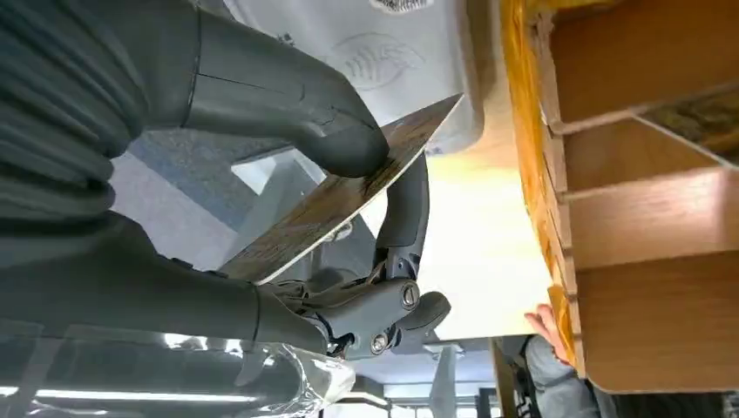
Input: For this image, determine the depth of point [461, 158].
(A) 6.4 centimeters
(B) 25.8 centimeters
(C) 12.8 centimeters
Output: (B) 25.8 centimeters
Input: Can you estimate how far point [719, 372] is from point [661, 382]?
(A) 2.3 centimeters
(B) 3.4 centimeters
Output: (A) 2.3 centimeters
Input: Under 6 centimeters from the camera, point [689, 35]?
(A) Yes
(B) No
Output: (B) No
